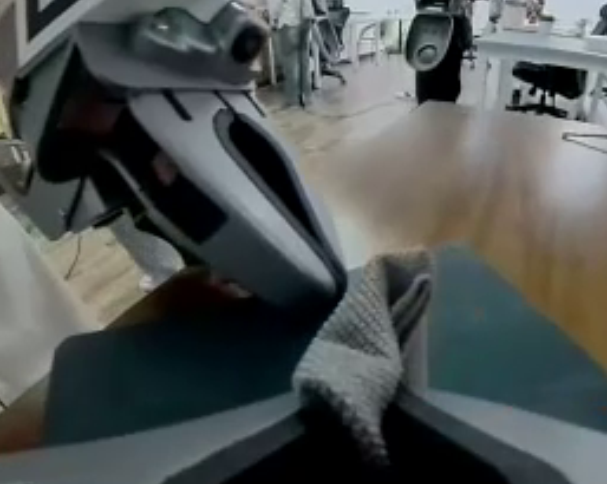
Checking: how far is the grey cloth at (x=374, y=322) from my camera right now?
about 106 millimeters
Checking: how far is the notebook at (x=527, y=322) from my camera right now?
about 131 millimeters
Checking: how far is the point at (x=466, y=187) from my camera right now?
about 270 millimeters
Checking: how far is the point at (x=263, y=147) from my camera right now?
about 168 millimeters
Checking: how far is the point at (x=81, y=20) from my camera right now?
about 97 millimeters
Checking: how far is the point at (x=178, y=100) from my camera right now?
about 128 millimeters
